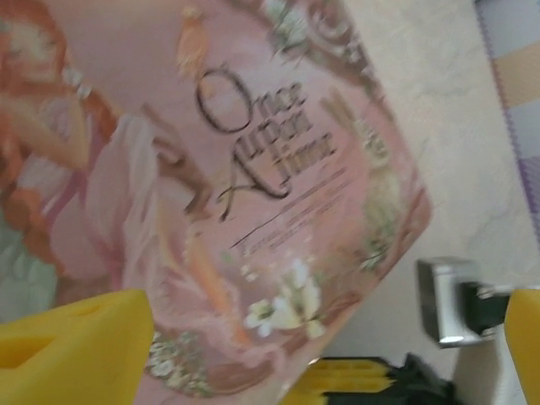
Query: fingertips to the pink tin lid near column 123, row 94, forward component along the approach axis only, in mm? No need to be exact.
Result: about 63mm
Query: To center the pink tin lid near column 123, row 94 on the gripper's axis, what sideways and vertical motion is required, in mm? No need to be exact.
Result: left: 68mm, then up: 32mm
